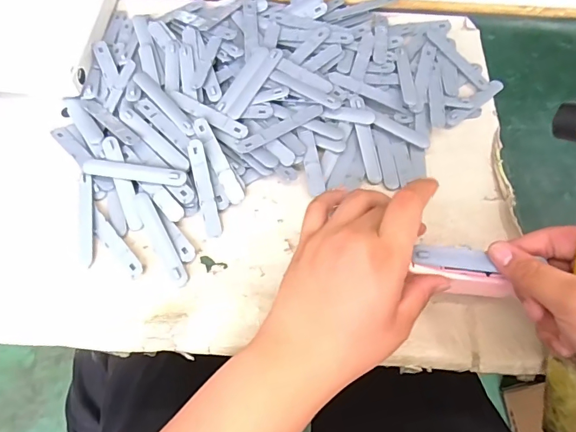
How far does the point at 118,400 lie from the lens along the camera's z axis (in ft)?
1.579

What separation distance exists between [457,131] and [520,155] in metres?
0.065

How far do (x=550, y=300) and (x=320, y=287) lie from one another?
0.496 ft

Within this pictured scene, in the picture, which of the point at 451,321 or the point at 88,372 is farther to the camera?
the point at 88,372

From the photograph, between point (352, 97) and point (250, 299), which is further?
point (352, 97)

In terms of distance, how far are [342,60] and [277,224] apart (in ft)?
0.644

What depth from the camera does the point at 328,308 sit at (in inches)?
10.28

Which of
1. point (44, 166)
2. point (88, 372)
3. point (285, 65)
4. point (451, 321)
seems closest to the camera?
point (451, 321)

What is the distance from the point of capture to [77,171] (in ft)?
1.308

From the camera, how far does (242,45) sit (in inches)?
18.11

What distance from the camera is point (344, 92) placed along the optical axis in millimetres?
441

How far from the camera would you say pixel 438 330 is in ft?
1.162

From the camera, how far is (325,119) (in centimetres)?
43.8

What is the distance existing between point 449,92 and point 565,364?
0.914 ft

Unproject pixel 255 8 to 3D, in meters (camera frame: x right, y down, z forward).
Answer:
(-0.037, -0.233, 0.487)

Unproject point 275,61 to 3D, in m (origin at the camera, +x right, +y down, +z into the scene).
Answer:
(-0.013, -0.159, 0.448)

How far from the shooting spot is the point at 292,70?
0.446 m

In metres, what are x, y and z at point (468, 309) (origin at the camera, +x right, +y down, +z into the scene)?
(0.152, 0.078, 0.364)

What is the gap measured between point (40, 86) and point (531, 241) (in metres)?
0.486

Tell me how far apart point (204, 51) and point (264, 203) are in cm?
18.2

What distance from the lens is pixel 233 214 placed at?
1.296ft

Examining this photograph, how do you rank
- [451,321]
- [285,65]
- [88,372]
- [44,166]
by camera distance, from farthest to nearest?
1. [88,372]
2. [285,65]
3. [44,166]
4. [451,321]
